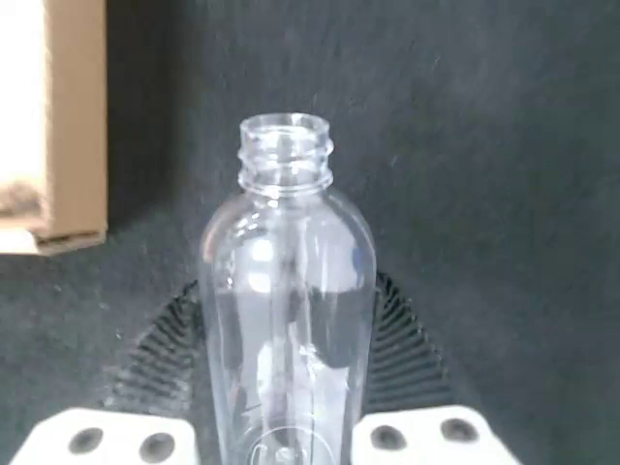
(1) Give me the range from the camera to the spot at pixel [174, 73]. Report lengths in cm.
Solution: around 18.6cm
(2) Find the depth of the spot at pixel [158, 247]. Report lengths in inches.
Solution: around 7.5in
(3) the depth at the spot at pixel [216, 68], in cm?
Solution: around 18.6cm
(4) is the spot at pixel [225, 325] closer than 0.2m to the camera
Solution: yep
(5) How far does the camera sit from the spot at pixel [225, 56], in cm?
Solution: around 18.6cm
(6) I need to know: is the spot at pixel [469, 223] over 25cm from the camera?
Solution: nope
